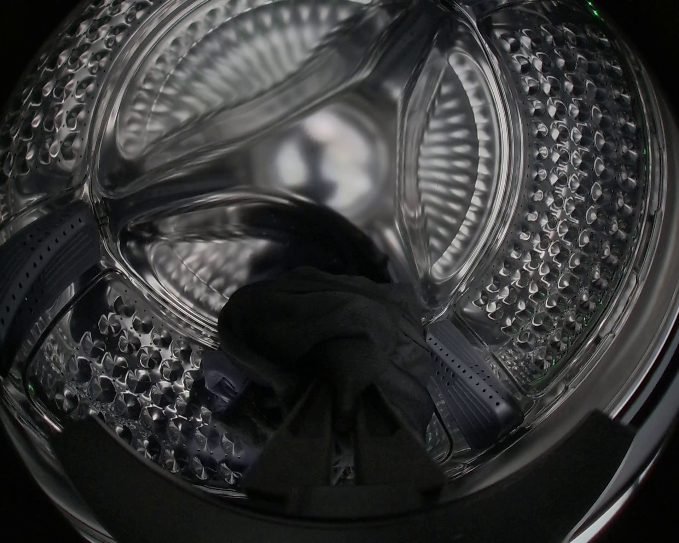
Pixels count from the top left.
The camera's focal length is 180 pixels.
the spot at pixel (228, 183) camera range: 4.6 in
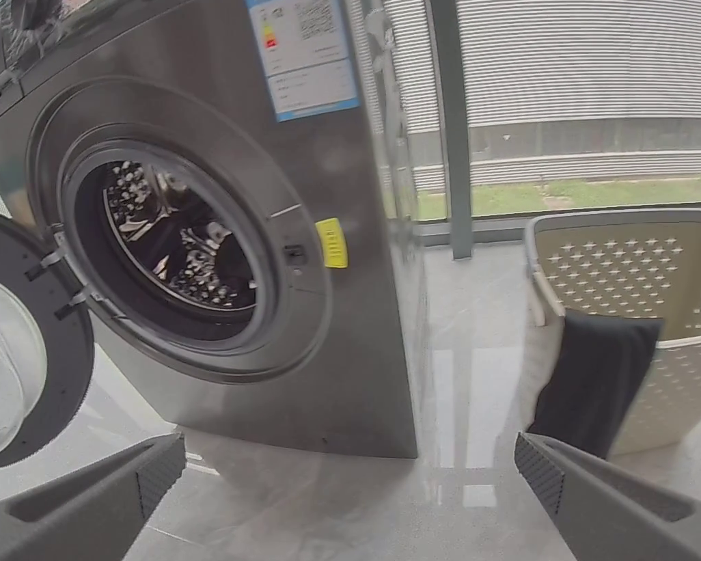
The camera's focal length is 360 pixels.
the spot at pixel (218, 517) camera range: 22.6 in
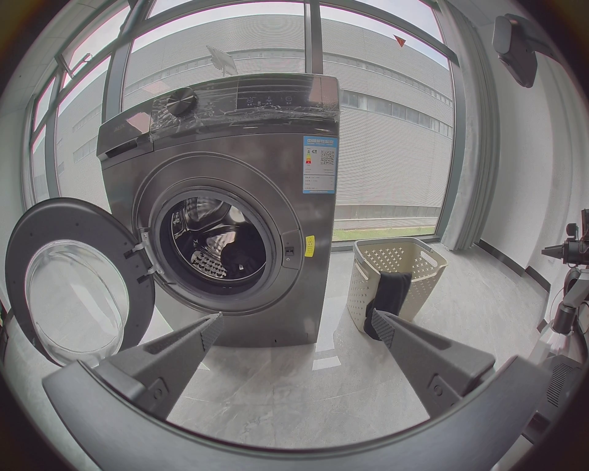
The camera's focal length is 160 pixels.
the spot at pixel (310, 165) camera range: 11.2 in
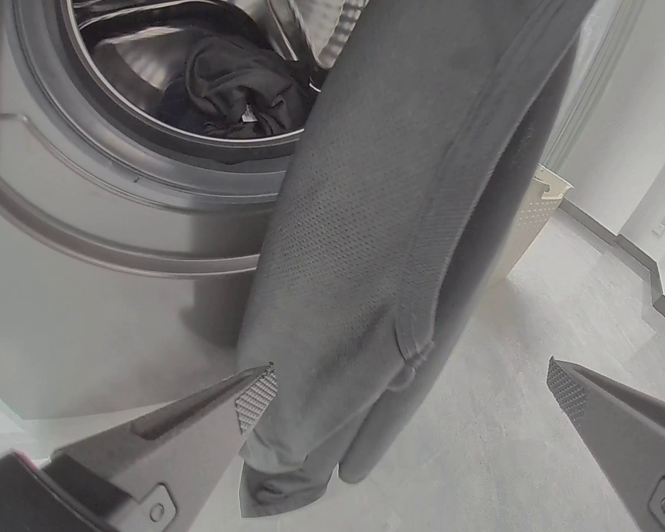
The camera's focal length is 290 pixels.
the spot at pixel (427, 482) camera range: 13.7 in
